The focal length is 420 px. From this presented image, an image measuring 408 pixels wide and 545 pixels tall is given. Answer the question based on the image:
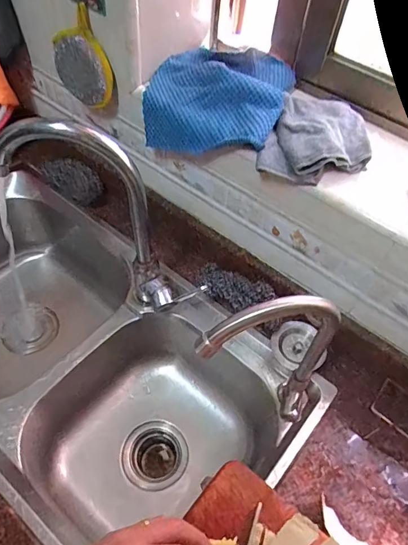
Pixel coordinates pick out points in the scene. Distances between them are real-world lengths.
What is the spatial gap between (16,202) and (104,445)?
499mm

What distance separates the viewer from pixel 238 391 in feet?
2.46

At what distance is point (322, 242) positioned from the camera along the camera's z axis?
1.917 feet

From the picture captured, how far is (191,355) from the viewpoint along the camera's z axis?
78.3 centimetres

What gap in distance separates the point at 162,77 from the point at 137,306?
14.12 inches

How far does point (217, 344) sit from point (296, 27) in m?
0.52

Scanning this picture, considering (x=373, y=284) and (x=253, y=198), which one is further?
(x=253, y=198)

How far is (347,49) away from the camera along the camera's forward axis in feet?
1.99

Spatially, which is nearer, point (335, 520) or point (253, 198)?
point (335, 520)

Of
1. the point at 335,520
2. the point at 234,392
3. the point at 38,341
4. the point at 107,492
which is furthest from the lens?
the point at 38,341

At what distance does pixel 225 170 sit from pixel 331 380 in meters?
0.35

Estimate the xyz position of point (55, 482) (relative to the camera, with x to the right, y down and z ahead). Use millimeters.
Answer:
(-232, 327, 662)

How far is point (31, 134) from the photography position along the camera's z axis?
1.536 ft

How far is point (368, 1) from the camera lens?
0.56 metres

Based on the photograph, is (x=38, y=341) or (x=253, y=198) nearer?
(x=253, y=198)

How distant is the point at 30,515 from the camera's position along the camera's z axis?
50.0cm

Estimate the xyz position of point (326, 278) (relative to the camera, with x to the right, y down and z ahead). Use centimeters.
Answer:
(17.8, 0.9, 61.8)

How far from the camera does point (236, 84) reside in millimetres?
588

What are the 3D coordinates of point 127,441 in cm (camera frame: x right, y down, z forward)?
(-13.0, 28.9, 72.7)

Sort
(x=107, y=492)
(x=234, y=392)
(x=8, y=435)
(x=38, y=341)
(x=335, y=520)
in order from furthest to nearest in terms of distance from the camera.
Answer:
1. (x=38, y=341)
2. (x=234, y=392)
3. (x=107, y=492)
4. (x=8, y=435)
5. (x=335, y=520)

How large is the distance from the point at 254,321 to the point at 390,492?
13.83 inches

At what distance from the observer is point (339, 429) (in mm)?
593

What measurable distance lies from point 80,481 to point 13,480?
6.88 inches
